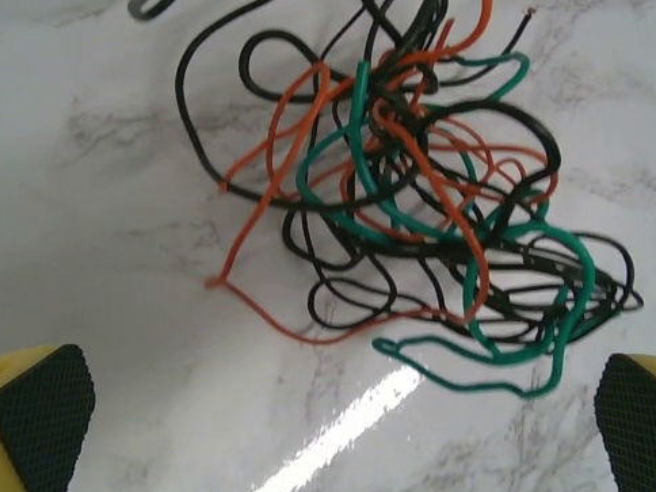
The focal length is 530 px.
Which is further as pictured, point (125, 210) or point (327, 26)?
point (327, 26)

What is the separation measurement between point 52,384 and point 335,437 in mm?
114

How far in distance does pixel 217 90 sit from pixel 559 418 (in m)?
0.195

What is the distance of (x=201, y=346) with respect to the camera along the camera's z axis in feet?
0.554

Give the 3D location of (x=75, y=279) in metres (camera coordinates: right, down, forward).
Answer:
(-0.073, 0.010, 0.155)

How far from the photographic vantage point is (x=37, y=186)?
0.154 metres

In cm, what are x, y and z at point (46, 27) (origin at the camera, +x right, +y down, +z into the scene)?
(-8.7, -6.7, 16.0)

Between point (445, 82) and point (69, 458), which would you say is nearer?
point (69, 458)

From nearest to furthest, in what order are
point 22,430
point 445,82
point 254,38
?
point 22,430 < point 254,38 < point 445,82

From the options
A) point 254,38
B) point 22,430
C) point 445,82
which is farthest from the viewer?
point 445,82

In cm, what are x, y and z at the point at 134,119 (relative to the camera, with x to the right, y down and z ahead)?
(-6.2, -4.0, 16.8)

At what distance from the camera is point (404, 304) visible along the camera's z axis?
203 millimetres

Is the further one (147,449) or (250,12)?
(250,12)

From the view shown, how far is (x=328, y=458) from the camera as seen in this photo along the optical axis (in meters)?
0.182

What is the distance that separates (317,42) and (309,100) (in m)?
0.028

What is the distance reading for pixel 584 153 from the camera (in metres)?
0.260

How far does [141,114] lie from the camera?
0.169m

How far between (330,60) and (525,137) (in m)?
0.103

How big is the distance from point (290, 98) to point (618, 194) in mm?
185

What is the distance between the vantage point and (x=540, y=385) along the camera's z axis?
0.748 ft

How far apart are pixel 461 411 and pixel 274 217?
0.344ft

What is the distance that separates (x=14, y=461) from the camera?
0.081 metres

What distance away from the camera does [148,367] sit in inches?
6.35
